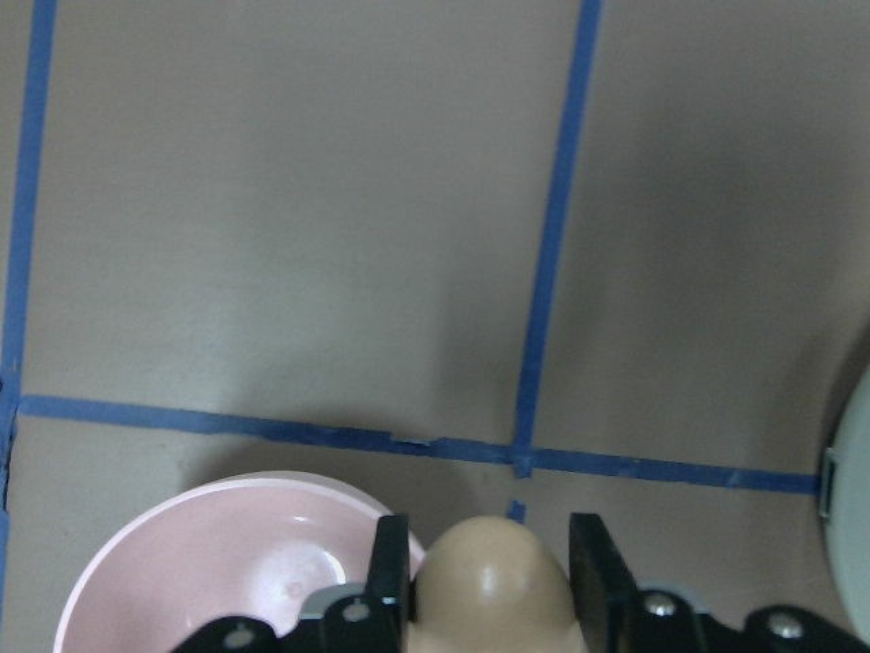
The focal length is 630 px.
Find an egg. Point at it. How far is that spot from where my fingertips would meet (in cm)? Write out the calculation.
Where the fingertips would meet: pixel (487, 555), depth ≈ 16.0 cm
Egg: pixel (494, 592), depth ≈ 13.8 cm
Ahead = object depth - fingertip depth = 13.8 - 16.0 = -2.2 cm
Right of the fingertips ≈ 0.0 cm
Down from the fingertips ≈ 0.0 cm
Straight-line distance = √(ahead² + right² + down²) = √((-2.2)² + 0.0² + 0.0²) = 2.2 cm
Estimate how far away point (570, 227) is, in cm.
29.5
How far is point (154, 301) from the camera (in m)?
0.288
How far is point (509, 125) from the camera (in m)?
0.290
